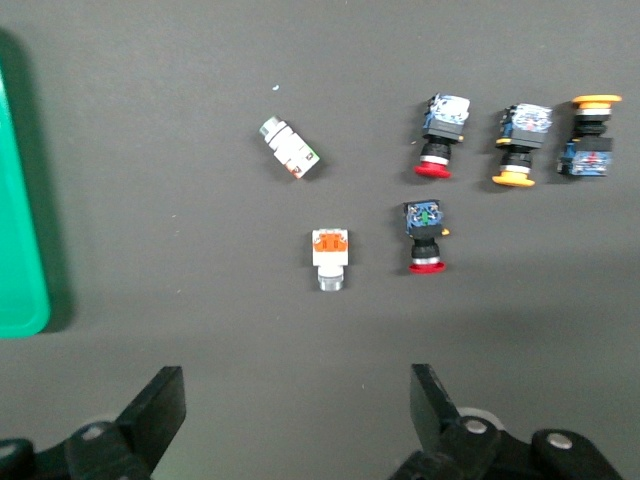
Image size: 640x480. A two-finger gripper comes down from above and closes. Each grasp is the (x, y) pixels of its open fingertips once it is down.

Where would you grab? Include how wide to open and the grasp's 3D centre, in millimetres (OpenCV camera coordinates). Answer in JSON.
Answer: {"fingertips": [[395, 236], [452, 231]], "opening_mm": 62, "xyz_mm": [109, -11, 418]}

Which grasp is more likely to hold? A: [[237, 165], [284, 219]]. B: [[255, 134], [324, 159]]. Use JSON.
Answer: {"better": "B", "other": "misses"}

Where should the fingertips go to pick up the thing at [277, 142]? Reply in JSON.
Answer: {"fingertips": [[272, 164], [306, 129]]}

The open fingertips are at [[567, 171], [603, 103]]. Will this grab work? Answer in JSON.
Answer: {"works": false, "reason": "too_narrow"}

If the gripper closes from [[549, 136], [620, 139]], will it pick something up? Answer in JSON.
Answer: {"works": true}

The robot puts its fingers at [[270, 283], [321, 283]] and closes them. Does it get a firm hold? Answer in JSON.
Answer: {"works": false, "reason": "finger_hits_object"}

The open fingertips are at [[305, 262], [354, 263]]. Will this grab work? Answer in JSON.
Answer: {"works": true}

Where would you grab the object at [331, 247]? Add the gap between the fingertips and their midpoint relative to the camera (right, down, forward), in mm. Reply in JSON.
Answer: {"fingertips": [[304, 257], [354, 257]], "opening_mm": 55, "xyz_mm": [7, 14, 425]}

